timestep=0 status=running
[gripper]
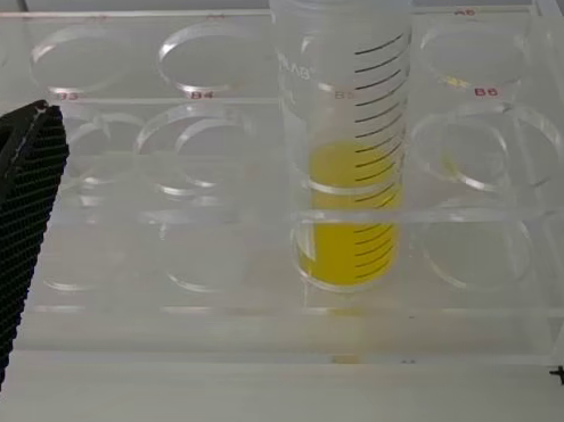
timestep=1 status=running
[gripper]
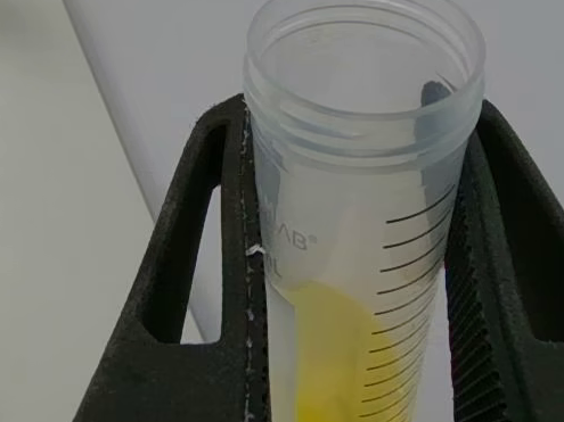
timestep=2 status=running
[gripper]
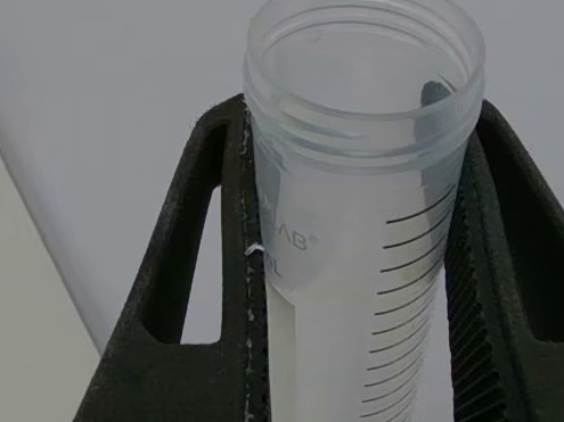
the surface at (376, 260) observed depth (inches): 6
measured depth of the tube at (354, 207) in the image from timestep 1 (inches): 4
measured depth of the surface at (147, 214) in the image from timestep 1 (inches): 18
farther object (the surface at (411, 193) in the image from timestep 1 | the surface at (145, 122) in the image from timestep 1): surface at (145, 122) in the image from timestep 1
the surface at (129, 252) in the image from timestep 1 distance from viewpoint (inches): 17
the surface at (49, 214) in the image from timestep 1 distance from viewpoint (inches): 16
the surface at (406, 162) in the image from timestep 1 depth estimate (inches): 4
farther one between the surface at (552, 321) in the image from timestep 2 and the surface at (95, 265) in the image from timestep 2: surface at (95, 265) in the image from timestep 2
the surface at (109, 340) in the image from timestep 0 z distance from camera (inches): 9
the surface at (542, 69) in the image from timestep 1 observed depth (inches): 13
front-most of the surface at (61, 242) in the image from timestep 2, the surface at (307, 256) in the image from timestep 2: surface at (307, 256) in the image from timestep 2
